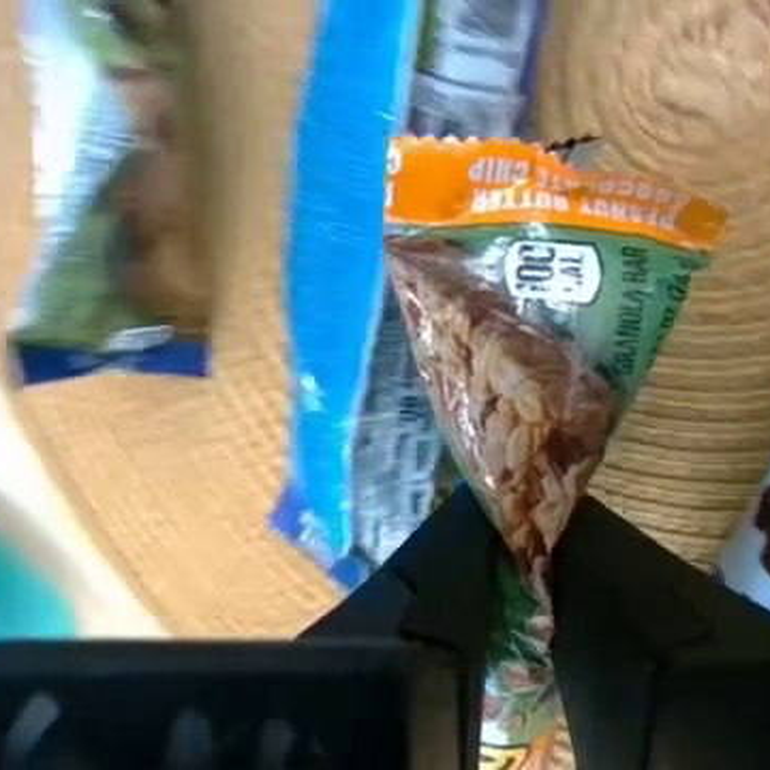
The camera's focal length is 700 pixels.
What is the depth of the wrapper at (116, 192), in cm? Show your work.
Physical span ≈ 2.9 cm
Edges: (35, 192), (197, 192)
Span in the image = 197 − 35 = 162 px
Depth = focal length × physical span ÷ span in the image = 700 × 2.9 ÷ 162 = 12.5 cm
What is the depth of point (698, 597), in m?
0.067
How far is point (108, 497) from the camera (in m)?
0.188
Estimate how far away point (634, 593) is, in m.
0.068
